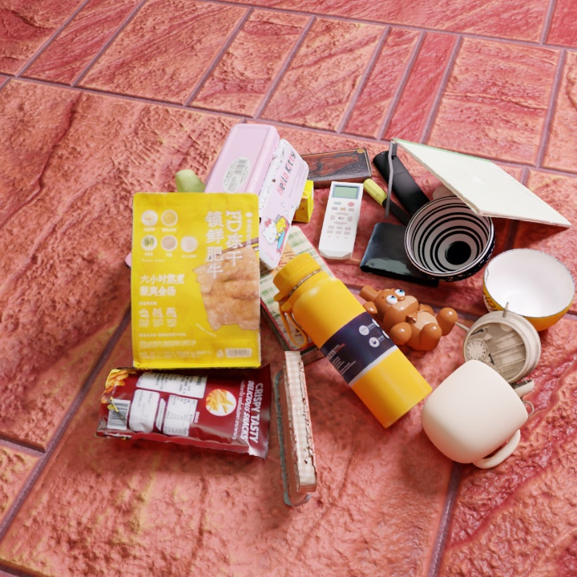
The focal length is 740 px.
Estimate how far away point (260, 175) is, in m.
0.992
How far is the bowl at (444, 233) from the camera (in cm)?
101.3
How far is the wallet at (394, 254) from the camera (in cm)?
107.0
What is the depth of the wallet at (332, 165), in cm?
119.5
